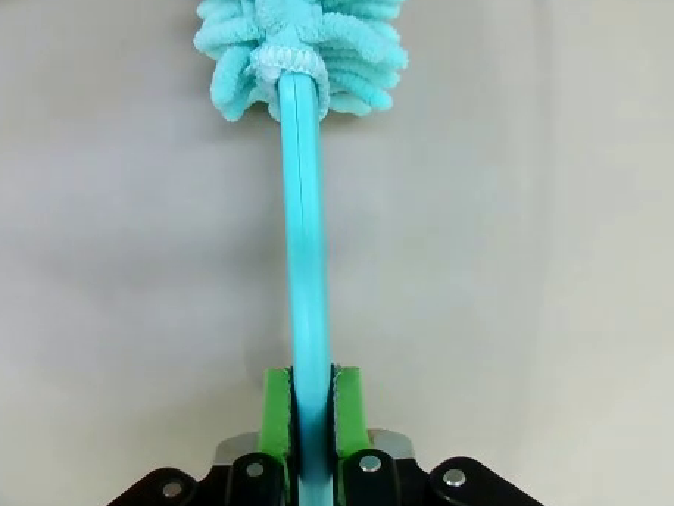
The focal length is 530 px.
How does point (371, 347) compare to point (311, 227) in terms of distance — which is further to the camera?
point (371, 347)

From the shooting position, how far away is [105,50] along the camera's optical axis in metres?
0.195

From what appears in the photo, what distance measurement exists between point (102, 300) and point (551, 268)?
0.191m

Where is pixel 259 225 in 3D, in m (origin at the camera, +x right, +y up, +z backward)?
(-0.030, 0.011, -0.206)

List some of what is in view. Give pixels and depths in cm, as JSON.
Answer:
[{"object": "duster", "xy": [300, 3], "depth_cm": 13.8}]

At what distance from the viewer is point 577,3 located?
0.234 m

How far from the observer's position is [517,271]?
224 millimetres

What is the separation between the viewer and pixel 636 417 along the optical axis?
0.776 ft

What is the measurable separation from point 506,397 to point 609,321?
6.4 centimetres

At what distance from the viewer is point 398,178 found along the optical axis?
0.215 meters

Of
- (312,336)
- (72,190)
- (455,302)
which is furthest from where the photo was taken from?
(455,302)

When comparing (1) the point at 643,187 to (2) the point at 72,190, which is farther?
(1) the point at 643,187

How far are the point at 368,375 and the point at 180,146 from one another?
0.118 m

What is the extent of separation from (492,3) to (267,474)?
221 millimetres

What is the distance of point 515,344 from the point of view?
0.734 ft

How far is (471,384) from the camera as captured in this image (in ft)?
0.722

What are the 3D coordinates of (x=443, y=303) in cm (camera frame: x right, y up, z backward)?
(4.4, -2.1, -21.8)

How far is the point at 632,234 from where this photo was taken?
0.236 meters
